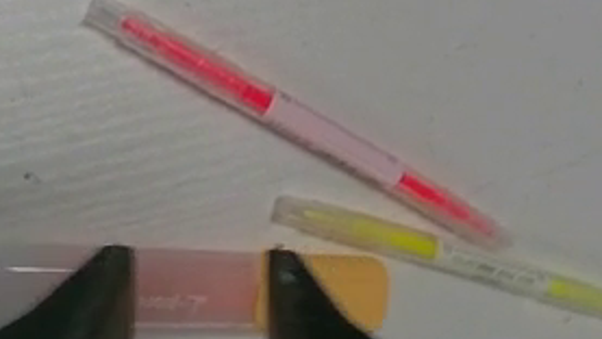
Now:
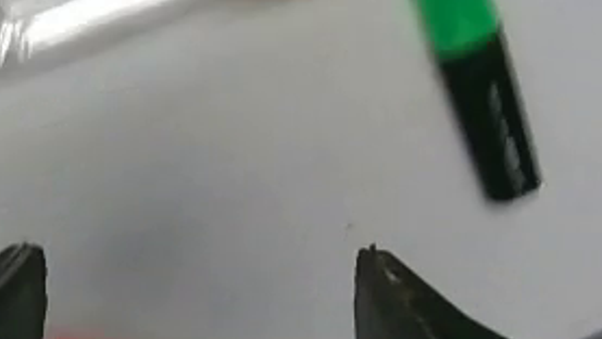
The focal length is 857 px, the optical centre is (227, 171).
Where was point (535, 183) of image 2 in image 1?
out of view
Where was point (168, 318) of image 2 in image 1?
[512, 171]
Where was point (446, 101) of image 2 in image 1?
out of view
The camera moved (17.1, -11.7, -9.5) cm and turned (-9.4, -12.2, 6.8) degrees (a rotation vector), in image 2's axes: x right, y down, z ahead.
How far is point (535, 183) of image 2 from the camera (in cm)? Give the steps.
Same point in image 1: out of view, so can't triangulate
Estimated depth: about 34.9 cm
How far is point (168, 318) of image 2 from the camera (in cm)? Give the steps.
Same point in image 1: (512, 171)
Lens distortion: small
Corrected for the turn = (512, 171) rotated by (9.4, 12.2, -6.8) degrees = (730, -28)
Parallax in x = 730 - 168 = 562 px
Pixels from centre = 730 - 227 = 503 px
Depth = (focal length * move right - pixels from centre * move ahead) / parallax = (857 * 17.1 - 503 * (-9.5)) / 562 = (14654.7 - (-4778.5)) / 562 = 19433.2 / 562 = 34.6 cm
